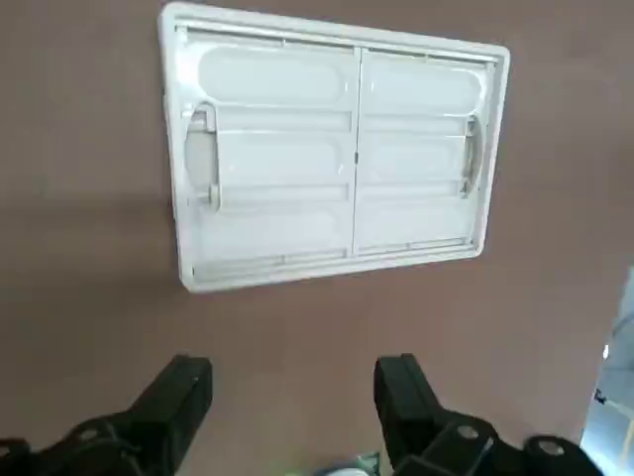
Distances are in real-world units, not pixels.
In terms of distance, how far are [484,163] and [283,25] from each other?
0.324 metres

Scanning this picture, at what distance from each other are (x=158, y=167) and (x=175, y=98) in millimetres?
85

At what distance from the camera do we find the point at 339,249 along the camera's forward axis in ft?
1.591

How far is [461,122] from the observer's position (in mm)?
505

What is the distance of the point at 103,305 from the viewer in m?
0.425

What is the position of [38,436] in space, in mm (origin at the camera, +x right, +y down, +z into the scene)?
(-321, 222, 433)

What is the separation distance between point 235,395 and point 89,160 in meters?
0.341

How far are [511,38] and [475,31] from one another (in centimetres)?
6.5

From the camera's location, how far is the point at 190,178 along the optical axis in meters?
0.399

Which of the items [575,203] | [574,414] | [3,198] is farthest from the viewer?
[574,414]

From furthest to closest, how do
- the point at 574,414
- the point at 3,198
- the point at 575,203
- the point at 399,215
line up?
the point at 574,414
the point at 575,203
the point at 399,215
the point at 3,198

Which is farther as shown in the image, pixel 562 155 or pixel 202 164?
pixel 562 155

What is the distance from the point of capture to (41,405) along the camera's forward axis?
16.77 inches

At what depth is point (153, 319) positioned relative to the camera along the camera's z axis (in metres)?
0.450

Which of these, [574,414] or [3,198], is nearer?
[3,198]

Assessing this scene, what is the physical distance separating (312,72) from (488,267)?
1.407 ft

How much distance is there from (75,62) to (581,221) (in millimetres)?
801

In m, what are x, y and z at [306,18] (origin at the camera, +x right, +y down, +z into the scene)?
(-0.015, -0.252, 0.429)

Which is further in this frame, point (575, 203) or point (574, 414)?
point (574, 414)

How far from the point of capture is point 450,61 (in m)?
0.476

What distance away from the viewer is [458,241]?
554mm

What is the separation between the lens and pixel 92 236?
15.92 inches

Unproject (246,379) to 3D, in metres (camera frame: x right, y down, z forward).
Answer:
(-0.100, 0.186, 0.518)
